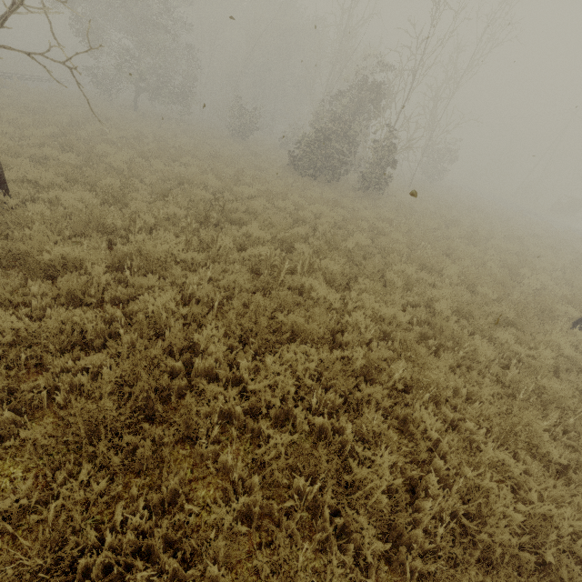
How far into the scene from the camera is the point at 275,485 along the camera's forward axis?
3115 millimetres

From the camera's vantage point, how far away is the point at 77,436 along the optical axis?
10.1 ft

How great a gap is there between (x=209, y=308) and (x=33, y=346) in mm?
2418

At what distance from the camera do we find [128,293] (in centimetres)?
498

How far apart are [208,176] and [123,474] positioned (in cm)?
1067

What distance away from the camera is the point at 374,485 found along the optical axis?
2855mm

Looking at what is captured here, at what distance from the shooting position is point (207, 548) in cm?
232

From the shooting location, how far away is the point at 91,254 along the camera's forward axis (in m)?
5.03

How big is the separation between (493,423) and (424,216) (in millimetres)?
12021

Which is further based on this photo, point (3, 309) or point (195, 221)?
point (195, 221)

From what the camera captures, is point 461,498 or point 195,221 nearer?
point 461,498

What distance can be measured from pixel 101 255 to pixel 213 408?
140 inches

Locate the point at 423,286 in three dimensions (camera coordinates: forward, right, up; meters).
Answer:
(7.80, 3.55, 0.11)

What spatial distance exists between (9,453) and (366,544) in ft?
11.4

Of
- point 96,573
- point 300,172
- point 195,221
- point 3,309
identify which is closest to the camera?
point 96,573

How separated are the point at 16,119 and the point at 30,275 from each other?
1246 cm

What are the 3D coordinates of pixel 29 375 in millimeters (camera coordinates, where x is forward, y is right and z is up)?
(3539, -3180, -1023)

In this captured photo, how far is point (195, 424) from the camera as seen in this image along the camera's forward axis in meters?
3.19

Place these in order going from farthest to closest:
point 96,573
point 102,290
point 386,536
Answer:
point 102,290 → point 386,536 → point 96,573

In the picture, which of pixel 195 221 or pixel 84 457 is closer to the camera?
pixel 84 457

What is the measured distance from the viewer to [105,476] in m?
2.73

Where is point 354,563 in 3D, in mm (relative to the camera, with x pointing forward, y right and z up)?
(2512, 546, -2351)

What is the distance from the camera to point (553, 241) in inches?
664
